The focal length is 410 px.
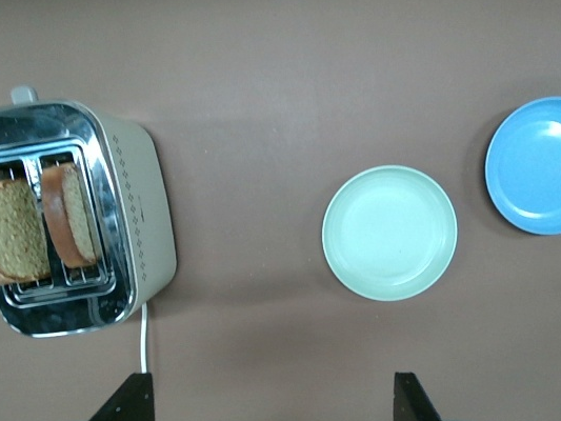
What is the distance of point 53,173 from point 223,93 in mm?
280

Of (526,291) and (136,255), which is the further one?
(526,291)

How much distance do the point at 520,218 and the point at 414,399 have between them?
22.42 inches

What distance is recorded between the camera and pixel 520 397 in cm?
62.5

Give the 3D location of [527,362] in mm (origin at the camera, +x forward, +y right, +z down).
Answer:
(621, 397, 244)

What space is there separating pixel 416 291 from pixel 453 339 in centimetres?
10.9

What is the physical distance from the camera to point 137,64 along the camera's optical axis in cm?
60.5

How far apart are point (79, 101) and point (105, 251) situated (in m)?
0.285

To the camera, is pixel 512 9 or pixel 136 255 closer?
pixel 136 255

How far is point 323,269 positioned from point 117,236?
0.305 meters

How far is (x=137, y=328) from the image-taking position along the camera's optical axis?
632 millimetres

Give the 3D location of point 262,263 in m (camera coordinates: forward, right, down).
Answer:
(0.621, -0.027, 0.081)

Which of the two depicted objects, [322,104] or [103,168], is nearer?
[103,168]

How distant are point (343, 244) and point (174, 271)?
25.4 cm

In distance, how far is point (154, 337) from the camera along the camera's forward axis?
63.3 centimetres

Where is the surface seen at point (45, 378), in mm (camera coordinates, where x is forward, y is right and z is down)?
(643, -367, 263)

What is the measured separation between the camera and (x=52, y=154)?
43.4 centimetres

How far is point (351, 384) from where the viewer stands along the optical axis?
63.1 cm

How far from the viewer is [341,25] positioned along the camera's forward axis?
1.945 feet

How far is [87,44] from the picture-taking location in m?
0.605

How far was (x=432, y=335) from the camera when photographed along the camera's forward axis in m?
0.622
